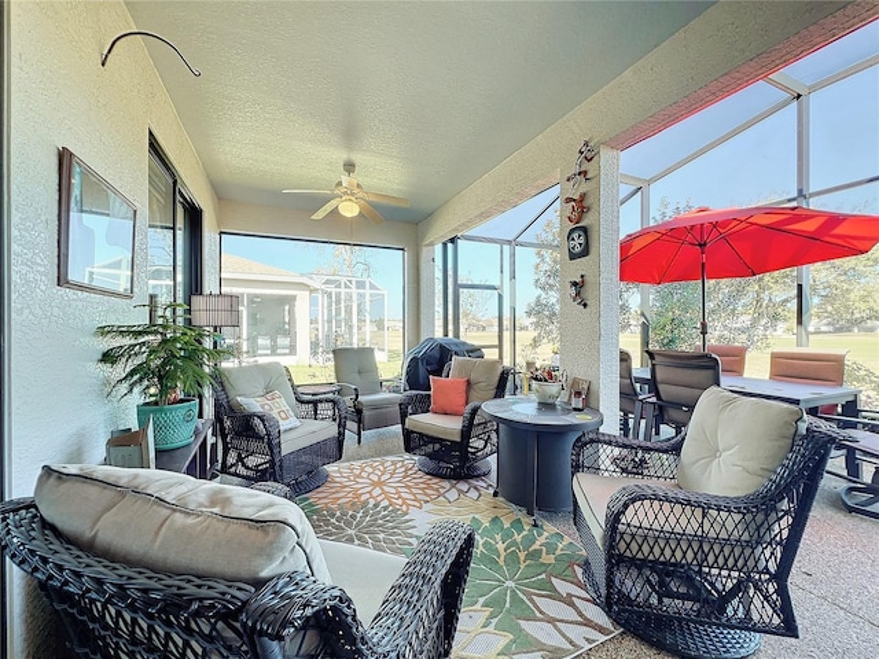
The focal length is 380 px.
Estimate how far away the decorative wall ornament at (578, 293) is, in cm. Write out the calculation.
Edge pixels: (581, 274), (585, 309)
Real size ≈ 27.6 cm
Size in the image = sqrt((585 - 581)^2 + (309 - 274)^2) = 35 px
Depth = focal length * real size / size in the image = 380 * 27.6 / 35 = 299.7 cm
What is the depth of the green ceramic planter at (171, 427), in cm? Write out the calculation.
Edge pixels: (137, 421), (198, 421)
Real size ≈ 29.7 cm
Size in the image = 198 - 137 = 61 px
Depth = focal length * real size / size in the image = 380 * 29.7 / 61 = 185.0 cm
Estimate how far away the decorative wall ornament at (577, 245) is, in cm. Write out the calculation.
Edge pixels: (576, 225), (580, 259)
Real size ≈ 26.3 cm
Size in the image = sqrt((580 - 576)^2 + (259 - 225)^2) = 34 px
Depth = focal length * real size / size in the image = 380 * 26.3 / 34 = 293.9 cm
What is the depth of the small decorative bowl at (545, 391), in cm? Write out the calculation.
Edge pixels: (532, 390), (562, 390)
Real size ≈ 21.9 cm
Size in the image = 562 - 532 = 30 px
Depth = focal length * real size / size in the image = 380 * 21.9 / 30 = 277.4 cm
